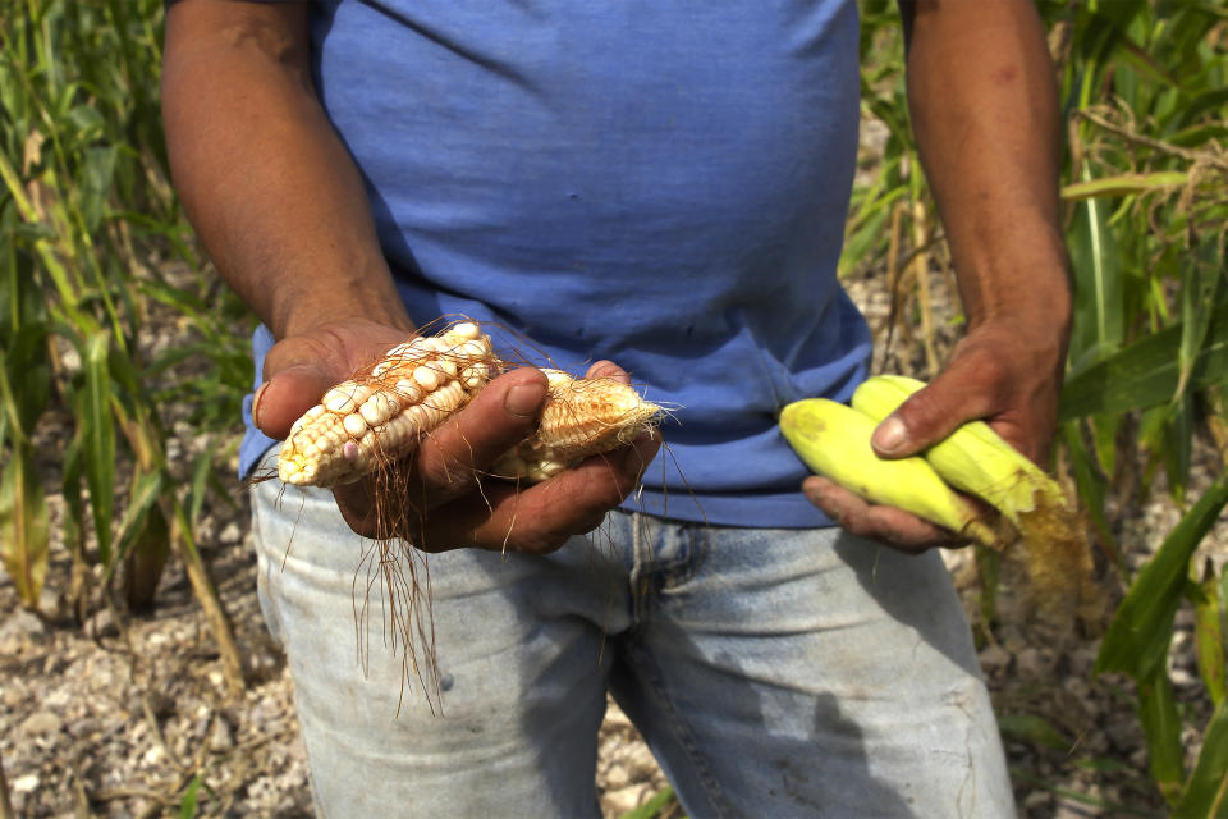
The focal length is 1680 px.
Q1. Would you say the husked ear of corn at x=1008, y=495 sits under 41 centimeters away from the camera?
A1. no

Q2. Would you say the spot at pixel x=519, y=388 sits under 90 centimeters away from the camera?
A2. yes

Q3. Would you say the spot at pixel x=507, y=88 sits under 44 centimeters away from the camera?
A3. no

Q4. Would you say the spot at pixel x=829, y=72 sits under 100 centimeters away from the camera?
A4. yes

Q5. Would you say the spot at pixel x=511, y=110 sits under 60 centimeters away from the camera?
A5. no

